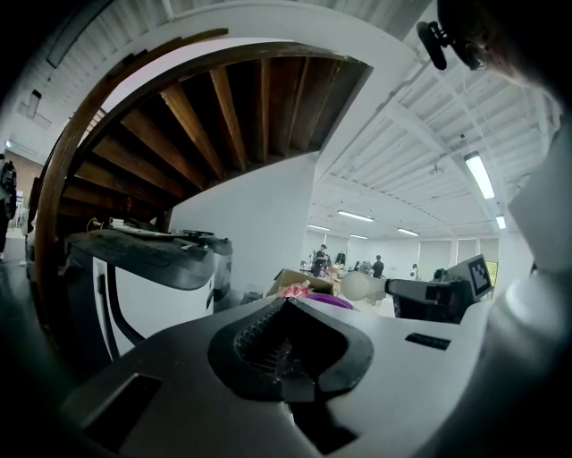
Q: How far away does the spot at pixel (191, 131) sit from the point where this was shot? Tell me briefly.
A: 0.7 m.
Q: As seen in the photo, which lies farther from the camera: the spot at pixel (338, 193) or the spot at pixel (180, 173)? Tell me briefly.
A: The spot at pixel (338, 193) is further.
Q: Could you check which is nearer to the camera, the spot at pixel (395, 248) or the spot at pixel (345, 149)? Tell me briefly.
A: The spot at pixel (345, 149) is nearer.
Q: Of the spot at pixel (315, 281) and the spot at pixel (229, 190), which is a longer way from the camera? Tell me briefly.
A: The spot at pixel (229, 190) sits farther back.
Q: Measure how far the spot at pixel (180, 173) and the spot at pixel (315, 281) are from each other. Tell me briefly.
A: About 1.7 m apart.
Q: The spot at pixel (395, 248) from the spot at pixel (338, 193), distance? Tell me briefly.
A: About 3.9 m, straight-line.
